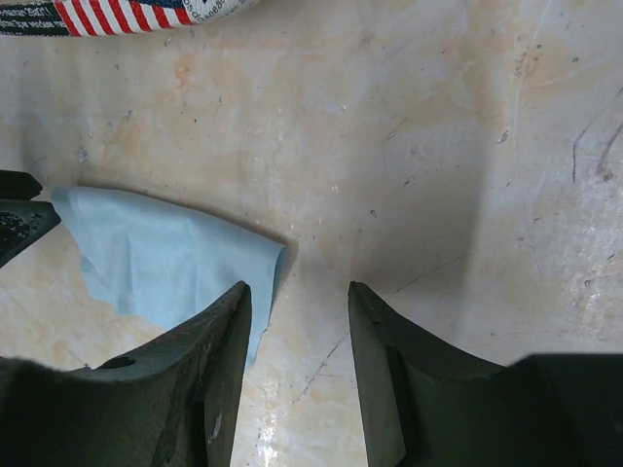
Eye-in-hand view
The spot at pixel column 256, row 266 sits 16.4 centimetres from the camera.
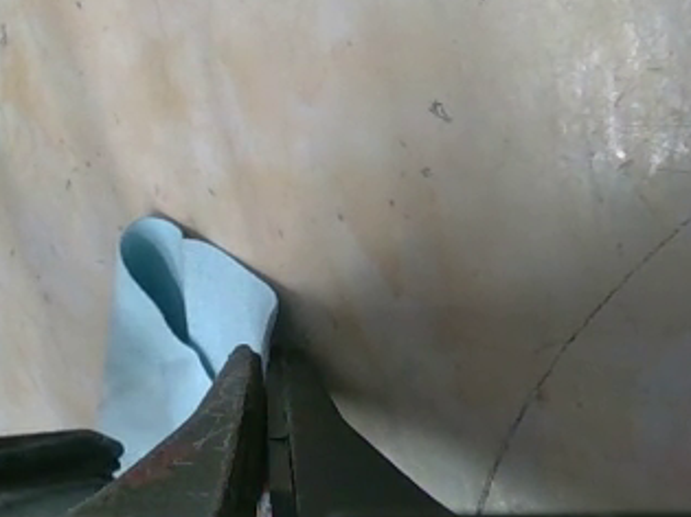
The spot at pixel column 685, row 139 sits 8.4 centimetres from the camera.
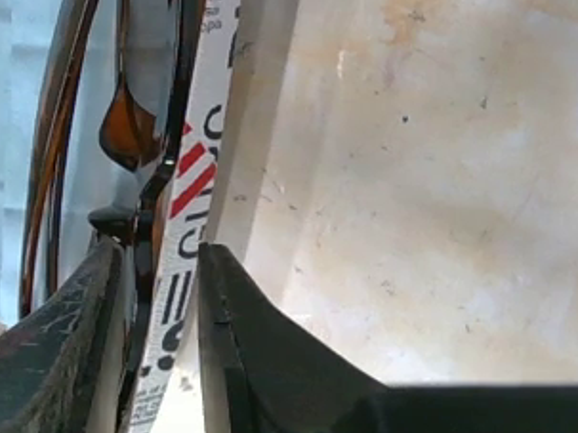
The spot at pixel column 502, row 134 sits 15.4 centimetres from the camera.
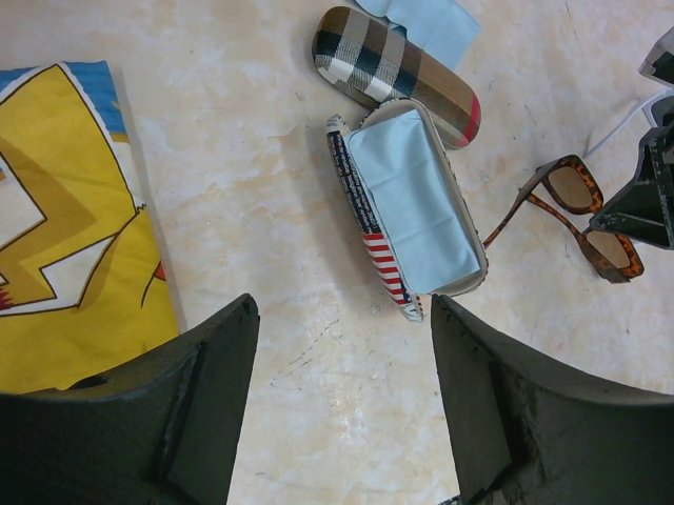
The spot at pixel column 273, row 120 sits 30.9 centimetres from the camera.
